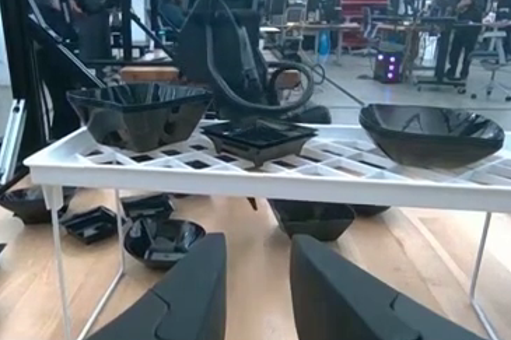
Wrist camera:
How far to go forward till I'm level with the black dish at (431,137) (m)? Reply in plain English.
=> Around 0.173 meters to go.
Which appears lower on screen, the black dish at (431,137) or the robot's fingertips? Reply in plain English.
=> The robot's fingertips are lower in the image.
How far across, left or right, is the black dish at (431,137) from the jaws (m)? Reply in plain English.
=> 0.119 meters right to line up with the black dish at (431,137).
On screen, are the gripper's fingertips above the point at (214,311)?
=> Yes.
